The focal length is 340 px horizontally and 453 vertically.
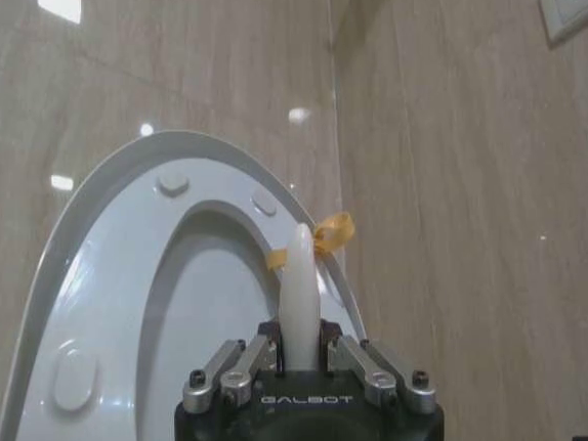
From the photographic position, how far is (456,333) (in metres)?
0.660

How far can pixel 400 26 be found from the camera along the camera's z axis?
0.933 meters

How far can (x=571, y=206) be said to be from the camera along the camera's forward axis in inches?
21.12

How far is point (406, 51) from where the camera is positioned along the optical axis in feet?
2.947

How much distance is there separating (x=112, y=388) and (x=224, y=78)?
707 millimetres

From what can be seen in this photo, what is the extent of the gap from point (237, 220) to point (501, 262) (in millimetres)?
484

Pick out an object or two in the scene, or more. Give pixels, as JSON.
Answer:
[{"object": "toilet brush", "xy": [300, 297]}]

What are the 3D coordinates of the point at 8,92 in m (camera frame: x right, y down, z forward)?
(-0.509, -0.171, 0.576)

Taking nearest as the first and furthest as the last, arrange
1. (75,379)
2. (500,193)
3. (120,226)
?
(75,379) < (120,226) < (500,193)

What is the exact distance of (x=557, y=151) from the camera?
0.565 m

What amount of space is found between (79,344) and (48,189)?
0.400 m

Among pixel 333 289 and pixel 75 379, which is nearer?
pixel 75 379

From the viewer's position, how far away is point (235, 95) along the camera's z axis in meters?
0.869

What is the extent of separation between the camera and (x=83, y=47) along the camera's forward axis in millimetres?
675

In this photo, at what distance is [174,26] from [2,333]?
2.008 feet

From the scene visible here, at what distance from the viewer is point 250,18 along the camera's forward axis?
0.976 m

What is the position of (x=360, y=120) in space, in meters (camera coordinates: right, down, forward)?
(0.195, -0.226, 1.008)

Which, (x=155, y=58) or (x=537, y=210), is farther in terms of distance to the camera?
(x=155, y=58)
